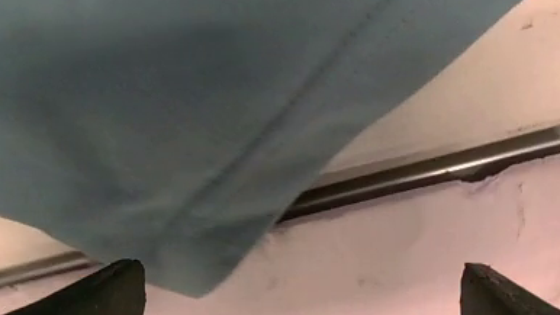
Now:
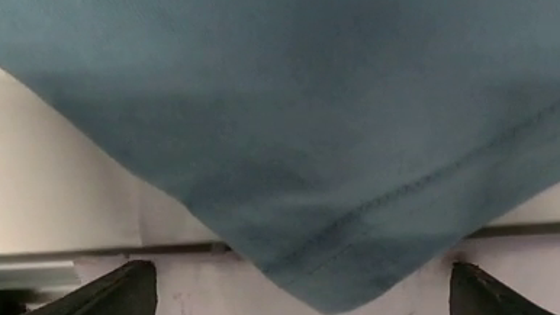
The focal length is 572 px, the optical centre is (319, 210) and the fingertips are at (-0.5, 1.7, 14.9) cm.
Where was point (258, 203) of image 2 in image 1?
[101, 218]
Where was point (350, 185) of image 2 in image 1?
[167, 189]
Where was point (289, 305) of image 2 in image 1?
[162, 295]
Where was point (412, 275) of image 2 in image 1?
[253, 251]
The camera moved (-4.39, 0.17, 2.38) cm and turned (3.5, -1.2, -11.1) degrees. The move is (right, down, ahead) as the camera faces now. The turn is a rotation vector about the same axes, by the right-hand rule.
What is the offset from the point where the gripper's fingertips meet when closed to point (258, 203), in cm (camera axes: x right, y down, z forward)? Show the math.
In image 1: (101, 218)
Lens distortion: small
Corrected for the turn = (101, 218) rotated by (-3.5, 1.2, 11.1) degrees = (114, 212)
Disparity in x = 114 - 258 = -144 px
Pixels from centre = 114 - 319 = -205 px
Depth = (focal length * move right - pixels from centre * move ahead) / disparity = (572 * (-4.39) - (-205) * 2.38) / (-144) = (-2511.08 - (-487.9)) / (-144) = -2023.18 / (-144) = 14.0 cm
Right of the camera = (x - centre x) * depth / focal length = (258 - 319) * 14.0 / 572 = -1.5 cm
Down from the camera = (y - centre y) * depth / focal length = (203 - 210) * 14.0 / 572 = -0.2 cm
From the fingertips = (right, down, depth) - fingertips = (-1.5, -0.2, 14.0) - (-0.5, 1.7, 14.9) = (-1.0, -1.9, -0.9) cm
Between the fingers? no
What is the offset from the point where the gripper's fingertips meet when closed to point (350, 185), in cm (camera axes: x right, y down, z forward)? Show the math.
In image 1: (167, 189)
Lens distortion: small
Corrected for the turn = (167, 189) rotated by (-3.5, 1.2, 11.1) degrees = (183, 196)
Disparity in x = 183 - 350 = -167 px
Pixels from centre = 183 - 319 = -136 px
Depth = (focal length * move right - pixels from centre * move ahead) / disparity = (572 * (-4.39) - (-136) * 2.38) / (-167) = (-2511.08 - (-323.68)) / (-167) = -2187.4 / (-167) = 13.1 cm
Right of the camera = (x - centre x) * depth / focal length = (350 - 319) * 13.1 / 572 = 0.7 cm
Down from the camera = (y - centre y) * depth / focal length = (185 - 210) * 13.1 / 572 = -0.6 cm
From the fingertips = (right, down, depth) - fingertips = (0.7, -0.6, 13.1) - (-0.5, 1.7, 14.9) = (1.2, -2.3, -1.8) cm
Between the fingers? no
